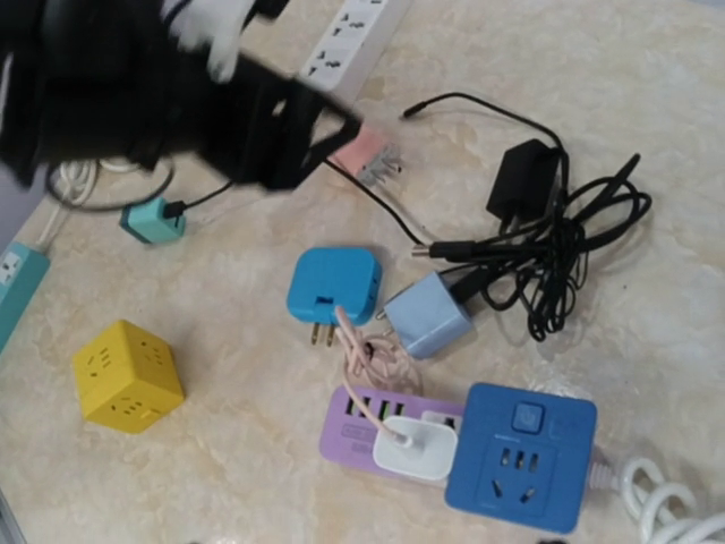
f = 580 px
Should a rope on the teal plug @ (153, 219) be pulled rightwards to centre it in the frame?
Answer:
yes
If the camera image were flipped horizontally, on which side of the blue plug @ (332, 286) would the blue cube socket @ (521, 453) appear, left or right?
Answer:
left
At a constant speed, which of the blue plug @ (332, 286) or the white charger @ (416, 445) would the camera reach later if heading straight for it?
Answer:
the blue plug
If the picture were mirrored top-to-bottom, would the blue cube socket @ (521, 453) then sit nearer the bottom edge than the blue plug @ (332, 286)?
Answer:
no
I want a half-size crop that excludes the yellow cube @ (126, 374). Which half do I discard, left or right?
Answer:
left
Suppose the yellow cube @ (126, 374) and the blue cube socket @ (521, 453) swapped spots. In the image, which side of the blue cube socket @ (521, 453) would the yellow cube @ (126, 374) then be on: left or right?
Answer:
right
